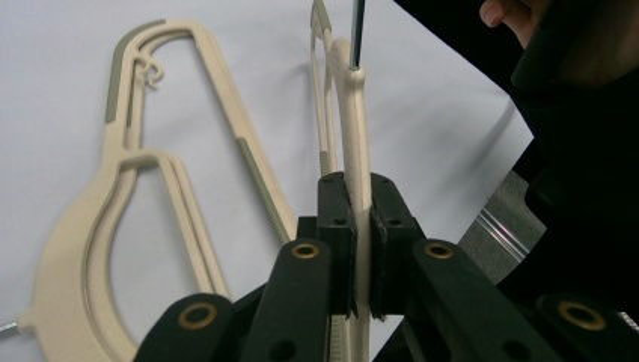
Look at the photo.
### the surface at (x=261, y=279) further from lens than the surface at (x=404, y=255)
yes

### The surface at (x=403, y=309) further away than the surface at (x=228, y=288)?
no

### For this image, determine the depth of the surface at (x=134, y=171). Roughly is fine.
~0.20 m

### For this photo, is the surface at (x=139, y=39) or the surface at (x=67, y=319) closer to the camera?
the surface at (x=67, y=319)

